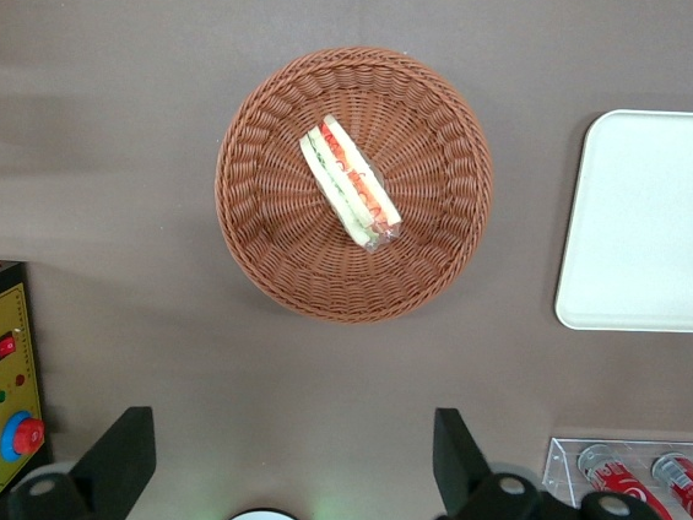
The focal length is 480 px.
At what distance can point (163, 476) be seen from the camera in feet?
2.19

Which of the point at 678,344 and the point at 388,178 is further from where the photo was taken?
the point at 678,344

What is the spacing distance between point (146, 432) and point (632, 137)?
591 millimetres

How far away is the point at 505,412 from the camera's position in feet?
2.14

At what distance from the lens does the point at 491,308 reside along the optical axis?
606 mm

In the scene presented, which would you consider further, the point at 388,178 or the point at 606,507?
the point at 388,178

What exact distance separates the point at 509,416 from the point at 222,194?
47.8cm

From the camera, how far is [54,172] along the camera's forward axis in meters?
0.54

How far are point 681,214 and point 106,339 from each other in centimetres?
72.8

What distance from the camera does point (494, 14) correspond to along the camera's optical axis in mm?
508

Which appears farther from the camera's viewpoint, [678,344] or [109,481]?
[678,344]

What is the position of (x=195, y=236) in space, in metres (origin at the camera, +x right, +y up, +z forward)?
(-0.182, 0.029, 0.569)

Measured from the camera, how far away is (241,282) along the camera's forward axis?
23.12 inches

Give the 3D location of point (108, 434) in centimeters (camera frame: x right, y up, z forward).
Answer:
(-6.4, -4.7, 12.5)

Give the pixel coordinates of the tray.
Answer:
(649, 226)

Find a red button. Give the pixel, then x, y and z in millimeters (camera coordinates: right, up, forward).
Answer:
(28,437), at (-397, -221, 577)

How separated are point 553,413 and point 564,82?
1.400ft

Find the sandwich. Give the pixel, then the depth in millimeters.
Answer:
(350, 183), 459 millimeters

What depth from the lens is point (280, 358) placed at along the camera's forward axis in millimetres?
619

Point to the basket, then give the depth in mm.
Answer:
(269,244), 555 mm

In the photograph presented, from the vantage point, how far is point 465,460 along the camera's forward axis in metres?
0.12
